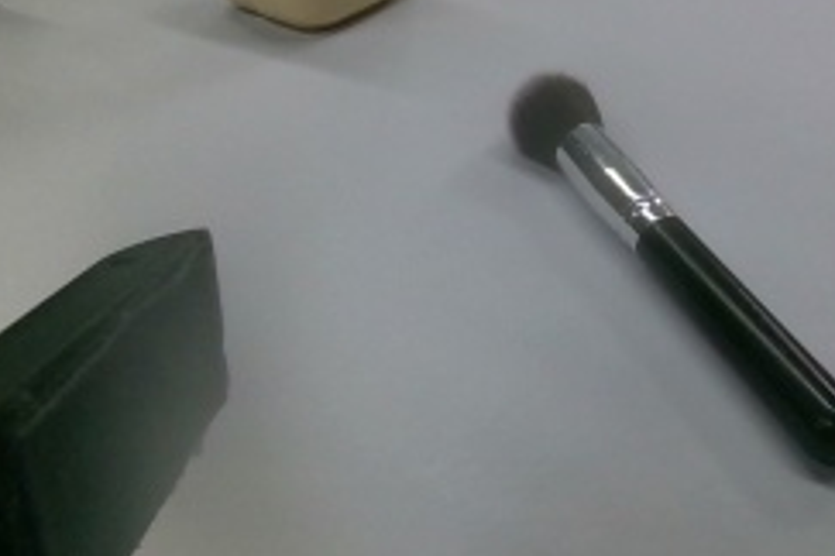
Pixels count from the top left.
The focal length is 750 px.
Question: Taking the top-left corner as the origin, which would have the maximum y pixel coordinate, the silver ferrule or the handle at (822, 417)?
(A) the silver ferrule
(B) the handle
Answer: (B)

Question: In a Cartesian frame with y pointing up over the image, would subtracting the y of the silver ferrule from the y of the handle give a positive or negative number?
(A) positive
(B) negative
Answer: (B)

Question: Does moving the handle a short way to the right in the image take it farther from the silver ferrule?
(A) no
(B) yes
Answer: (B)

Question: To keep a napkin apart from the handle, which side of the photo, right or left, should it be placed on?
(A) left
(B) right
Answer: (A)

